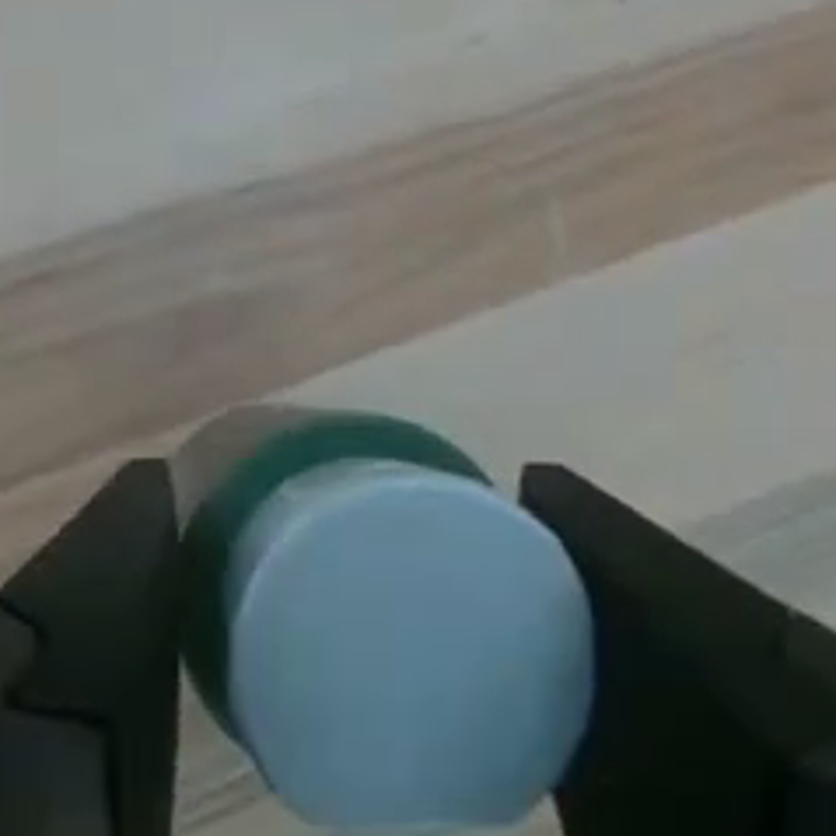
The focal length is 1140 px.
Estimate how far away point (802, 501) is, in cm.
18.0
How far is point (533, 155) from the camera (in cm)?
18.2
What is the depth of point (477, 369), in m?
0.178
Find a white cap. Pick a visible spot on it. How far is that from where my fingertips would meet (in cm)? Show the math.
Where the fingertips would meet: at (395, 516), depth ≈ 11.0 cm
White cap: at (404, 596), depth ≈ 7.9 cm
Ahead = object depth − fingertip depth = 7.9 − 11.0 = -3.1 cm
Right of the fingertips ≈ -0.2 cm
Down from the fingertips ≈ 0.0 cm
Straight-line distance = √(ahead² + right² + down²) = √((-3.1)² + (-0.2)² + 0.0²) = 3.1 cm
